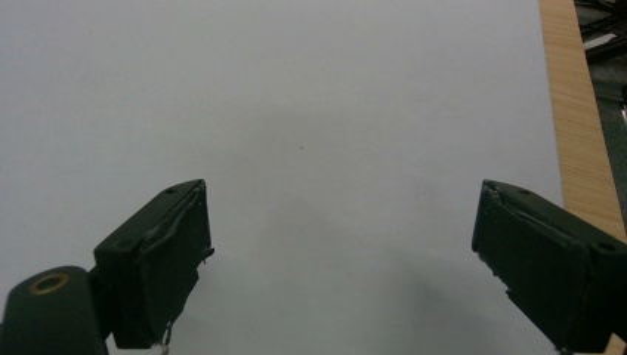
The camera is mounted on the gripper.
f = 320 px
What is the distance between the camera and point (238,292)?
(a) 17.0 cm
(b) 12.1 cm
b
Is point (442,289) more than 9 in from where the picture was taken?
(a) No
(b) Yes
a
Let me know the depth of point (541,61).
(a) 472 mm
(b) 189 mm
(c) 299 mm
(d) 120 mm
b
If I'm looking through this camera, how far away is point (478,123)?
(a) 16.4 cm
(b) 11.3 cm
a
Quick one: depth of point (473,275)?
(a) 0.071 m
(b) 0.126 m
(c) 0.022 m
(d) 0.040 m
b
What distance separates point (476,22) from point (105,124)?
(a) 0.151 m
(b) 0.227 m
b
